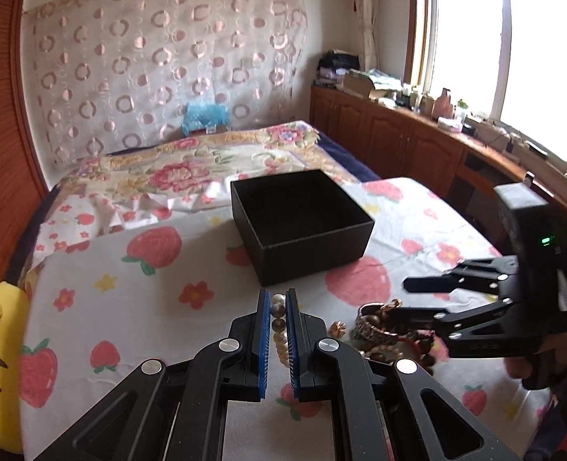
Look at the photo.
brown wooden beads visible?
yes
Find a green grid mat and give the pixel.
I can't find the green grid mat in this picture.
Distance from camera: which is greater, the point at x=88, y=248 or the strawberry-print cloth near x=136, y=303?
the point at x=88, y=248
